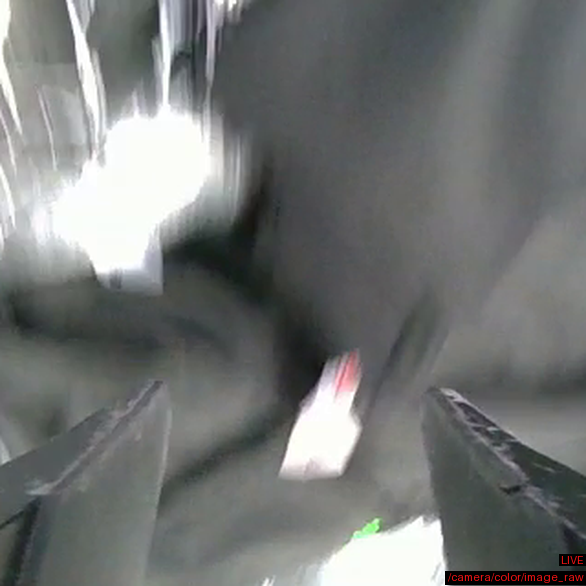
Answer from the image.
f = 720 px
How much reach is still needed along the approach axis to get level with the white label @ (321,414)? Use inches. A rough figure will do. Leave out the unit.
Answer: 2
